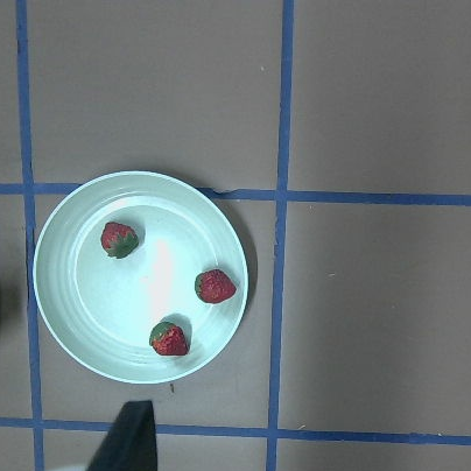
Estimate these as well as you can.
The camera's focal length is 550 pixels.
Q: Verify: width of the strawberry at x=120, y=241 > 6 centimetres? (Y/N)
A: N
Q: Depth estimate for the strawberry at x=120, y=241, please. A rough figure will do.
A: 48 centimetres
